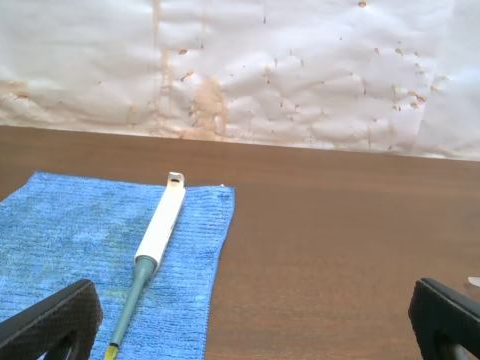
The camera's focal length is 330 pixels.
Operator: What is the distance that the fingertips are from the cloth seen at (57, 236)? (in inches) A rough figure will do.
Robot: 13 inches
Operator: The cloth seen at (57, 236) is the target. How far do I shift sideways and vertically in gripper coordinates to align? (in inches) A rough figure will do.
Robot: 9 inches to the left / 6 inches down
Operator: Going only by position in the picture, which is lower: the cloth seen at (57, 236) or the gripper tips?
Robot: the gripper tips
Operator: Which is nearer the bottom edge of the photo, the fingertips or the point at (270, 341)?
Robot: the point at (270, 341)
